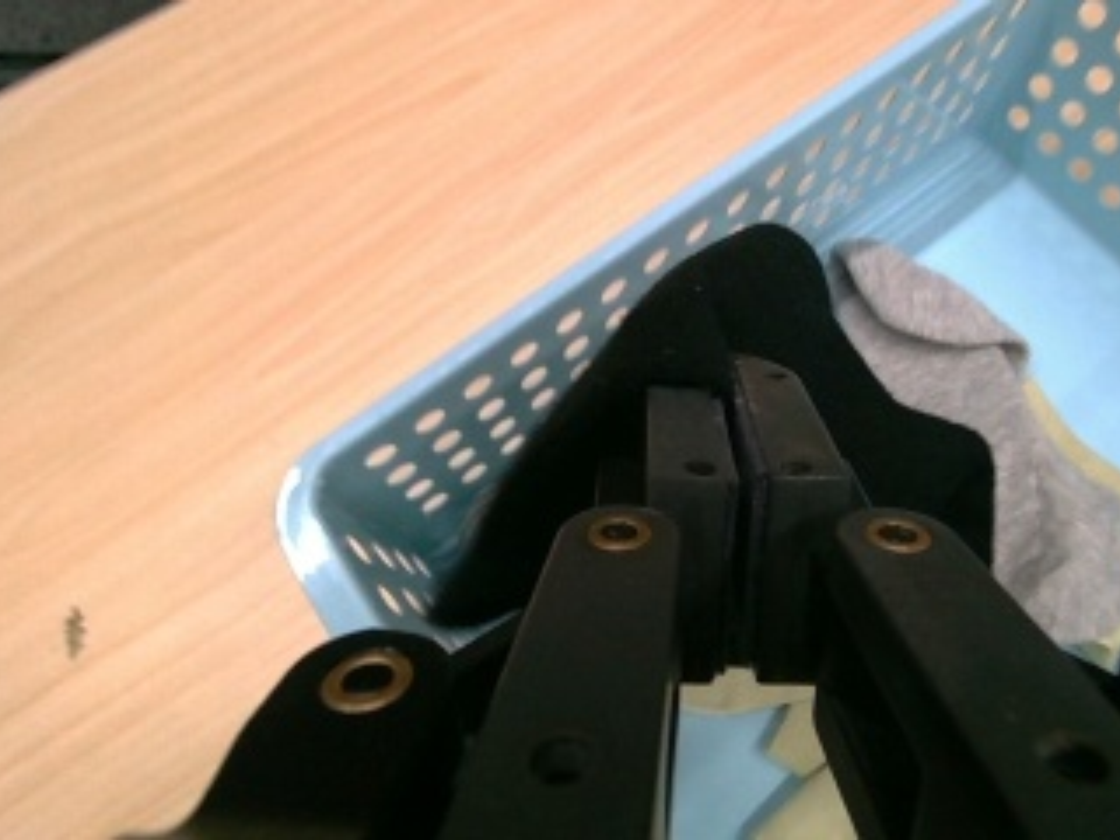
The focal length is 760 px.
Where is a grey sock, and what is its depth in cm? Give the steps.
Pixel: (939, 351)
Endpoints: (877, 243), (1114, 628)
Span in pixels = sqrt((1114 - 877)^2 + (628 - 243)^2) = 452 px
True span ≈ 14.4 cm
Depth = focal length * true span / span in pixels = 760 * 14.4 / 452 = 24.2 cm
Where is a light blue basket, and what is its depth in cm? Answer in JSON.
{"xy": [988, 155], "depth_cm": 30.3}
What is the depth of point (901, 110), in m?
0.25
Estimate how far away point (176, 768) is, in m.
0.23
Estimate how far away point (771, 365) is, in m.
0.12
